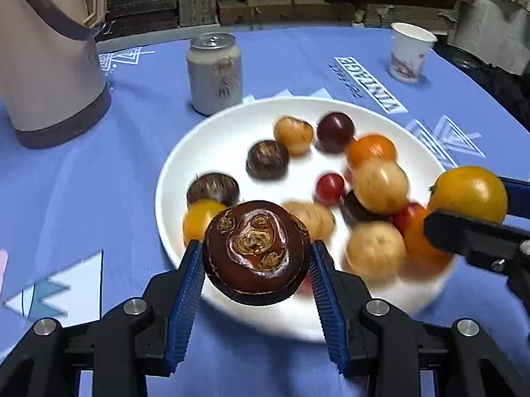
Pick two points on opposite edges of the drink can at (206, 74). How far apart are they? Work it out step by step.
Actual span ≈ 6.2 cm
Edge pixels: (188, 76), (242, 72)
Span in the image = √((242 - 188)² + (76 - 72)²) = 54 px
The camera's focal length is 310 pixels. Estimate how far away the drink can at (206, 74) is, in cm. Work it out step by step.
Distance from the camera = focal length · actual span / span in the image = 310 · 6.2 / 54 = 35.6 cm
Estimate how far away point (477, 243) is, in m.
0.10
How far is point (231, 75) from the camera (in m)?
0.35
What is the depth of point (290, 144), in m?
0.30
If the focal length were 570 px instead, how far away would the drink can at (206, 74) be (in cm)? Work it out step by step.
Distance from the camera = focal length · actual span / span in the image = 570 · 6.2 / 54 = 65.4 cm
